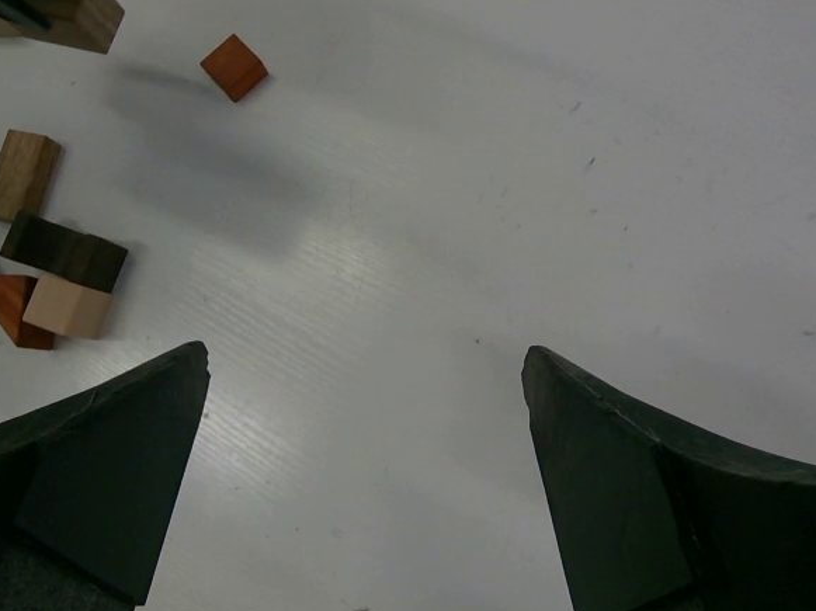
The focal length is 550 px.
In the camera image, which one lacks the other on its right side: the pale tan cube at (65, 308) or the reddish-brown cube at (236, 69)?
The reddish-brown cube.
To make space for a caption beside the reddish-brown cube at (236, 69), away from the pale tan cube at (65, 308), should the image be padded on the left or right edge?
Right.
Scanning upward from the bottom edge of the image, which of the reddish-brown cube at (236, 69) or the pale tan cube at (65, 308) do you hit last?
The reddish-brown cube.
If you convert top-origin pixel y to y-up coordinates using y' = height - y, which has the smaller y', the reddish-brown cube at (236, 69) or the pale tan cube at (65, 308)?
The pale tan cube.
